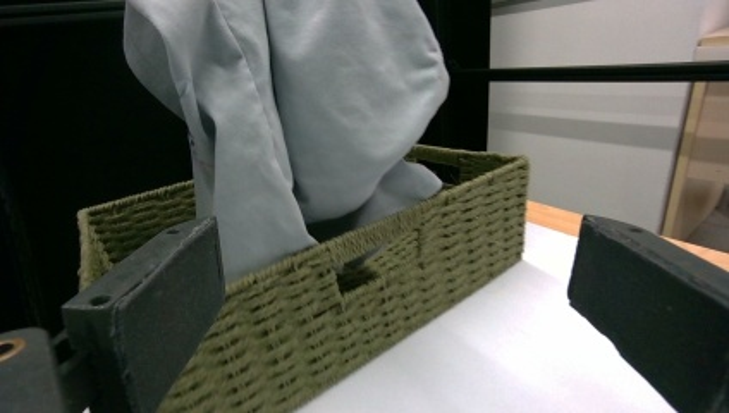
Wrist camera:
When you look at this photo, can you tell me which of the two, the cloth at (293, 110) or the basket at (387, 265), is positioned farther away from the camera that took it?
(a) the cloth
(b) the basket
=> b
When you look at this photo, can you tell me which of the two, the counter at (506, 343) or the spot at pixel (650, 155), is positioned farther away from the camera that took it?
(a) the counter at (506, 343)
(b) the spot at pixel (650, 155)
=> b
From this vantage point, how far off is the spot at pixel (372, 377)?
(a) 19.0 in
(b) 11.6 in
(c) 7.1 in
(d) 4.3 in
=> b
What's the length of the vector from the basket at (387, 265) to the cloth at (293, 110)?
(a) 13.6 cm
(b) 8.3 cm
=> a
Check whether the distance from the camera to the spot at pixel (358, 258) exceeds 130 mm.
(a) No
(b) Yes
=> b
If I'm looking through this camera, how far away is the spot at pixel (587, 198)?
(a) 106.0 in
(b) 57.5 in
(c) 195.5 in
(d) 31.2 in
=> b
